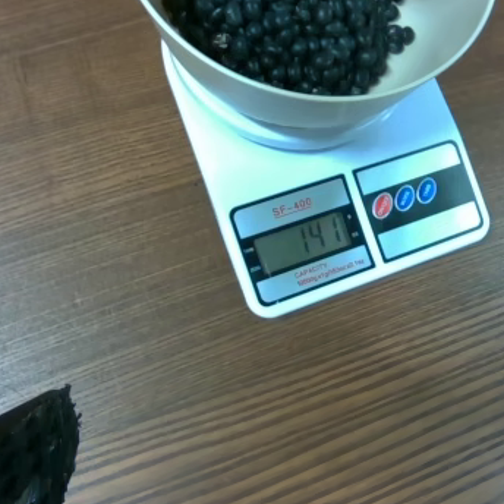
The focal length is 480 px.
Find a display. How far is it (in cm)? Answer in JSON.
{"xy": [302, 242], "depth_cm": 26.2}
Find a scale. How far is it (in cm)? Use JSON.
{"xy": [347, 204], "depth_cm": 26.7}
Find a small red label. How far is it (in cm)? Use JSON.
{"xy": [384, 199], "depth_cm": 27.2}
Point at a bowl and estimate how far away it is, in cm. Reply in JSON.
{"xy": [446, 10], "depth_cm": 24.2}
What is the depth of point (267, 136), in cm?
25.5
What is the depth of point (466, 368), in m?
0.281
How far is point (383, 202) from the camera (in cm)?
27.1
